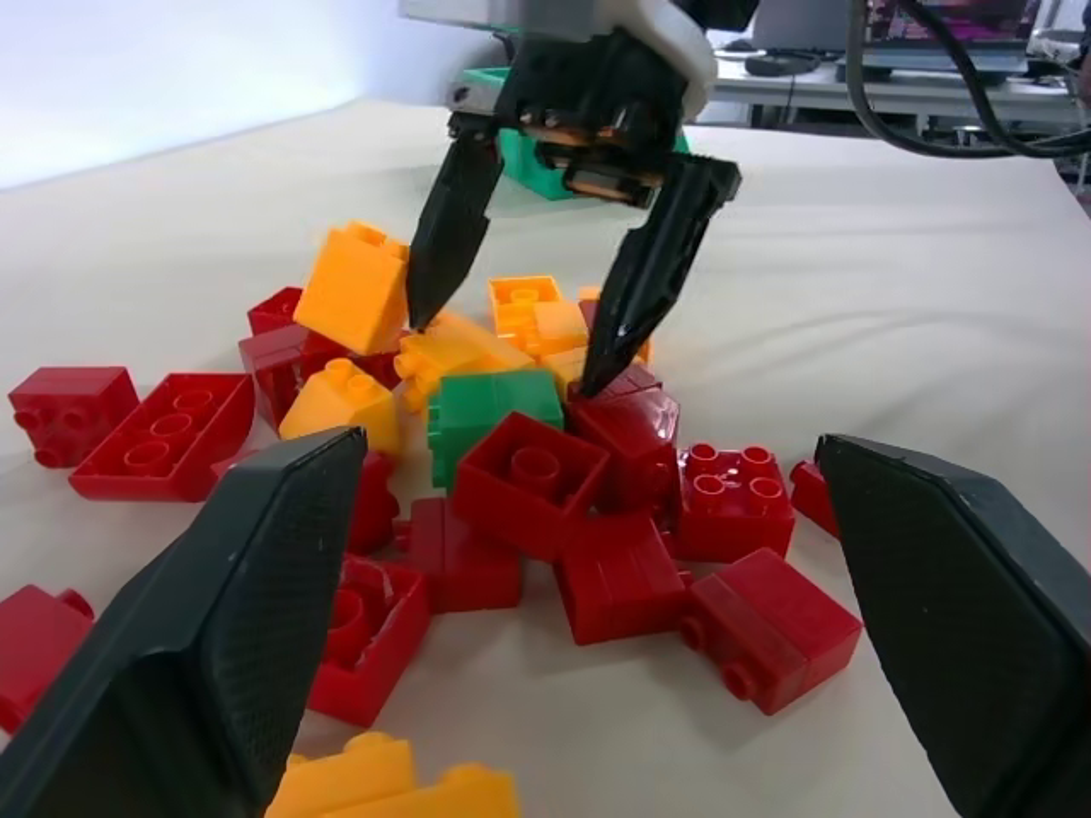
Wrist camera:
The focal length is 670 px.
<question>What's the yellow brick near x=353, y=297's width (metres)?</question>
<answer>0.034 m.</answer>
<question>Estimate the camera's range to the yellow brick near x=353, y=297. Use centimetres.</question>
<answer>22.9 cm.</answer>
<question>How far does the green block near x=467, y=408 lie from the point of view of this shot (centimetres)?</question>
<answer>20.2 cm.</answer>
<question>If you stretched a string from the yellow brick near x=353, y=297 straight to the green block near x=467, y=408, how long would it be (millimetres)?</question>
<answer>63 mm.</answer>
